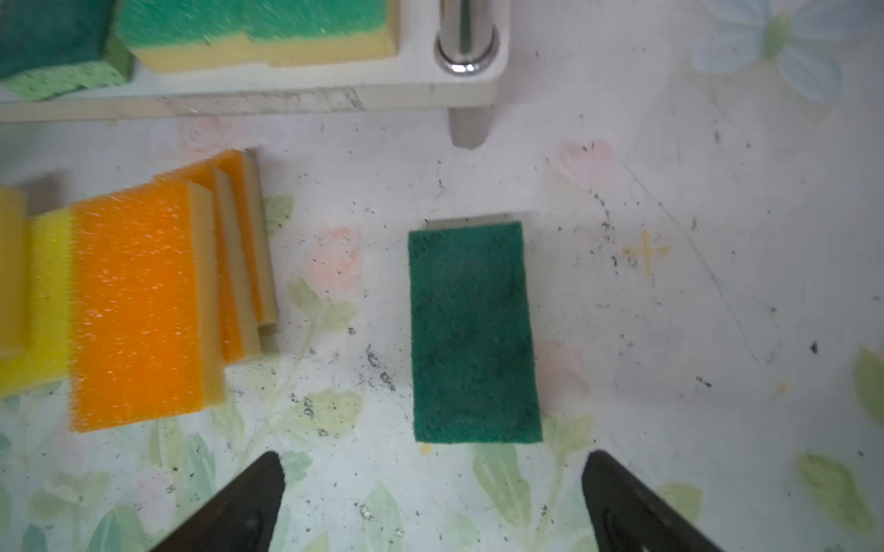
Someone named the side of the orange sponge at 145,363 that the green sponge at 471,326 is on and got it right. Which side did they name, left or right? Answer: right
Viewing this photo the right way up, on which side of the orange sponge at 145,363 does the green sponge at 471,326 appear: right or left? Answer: right
